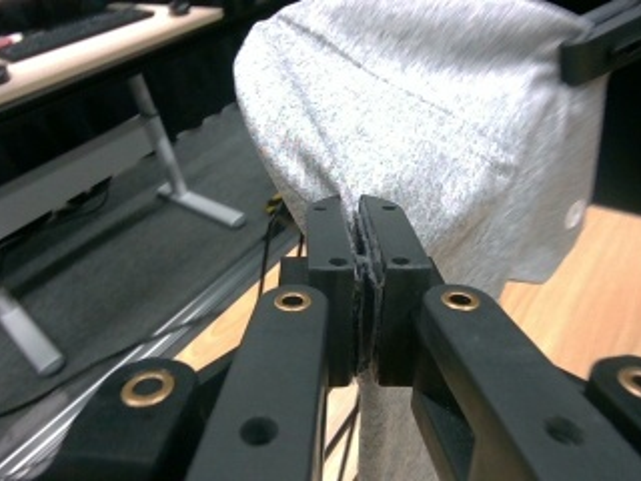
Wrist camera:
[INFO] closer: the surface at (491,213) or the keyboard located at (77,25): surface at (491,213)
[INFO] closer one (the surface at (213,75), the surface at (189,245)): surface at (189,245)
